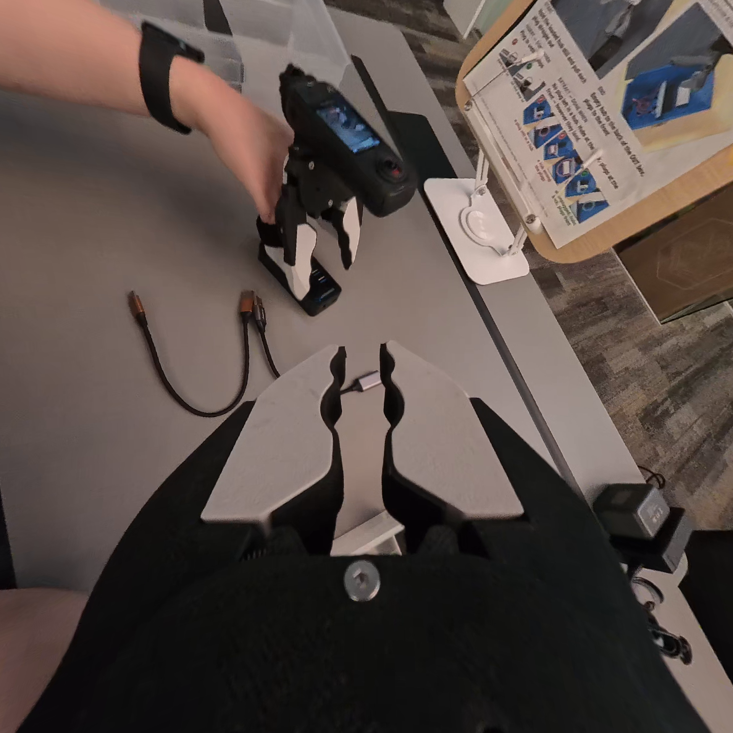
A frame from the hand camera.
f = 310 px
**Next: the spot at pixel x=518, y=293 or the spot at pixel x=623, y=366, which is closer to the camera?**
the spot at pixel x=518, y=293

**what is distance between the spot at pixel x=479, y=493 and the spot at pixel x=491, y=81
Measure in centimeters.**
55.7 centimeters

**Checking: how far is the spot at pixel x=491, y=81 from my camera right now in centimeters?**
41.4 centimeters

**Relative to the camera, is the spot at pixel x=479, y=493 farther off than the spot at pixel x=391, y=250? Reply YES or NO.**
NO

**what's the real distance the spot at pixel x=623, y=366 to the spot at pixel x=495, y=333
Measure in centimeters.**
189.7 centimeters

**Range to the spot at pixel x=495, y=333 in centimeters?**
51.0 centimeters

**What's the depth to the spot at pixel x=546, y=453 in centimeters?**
46.7 centimeters

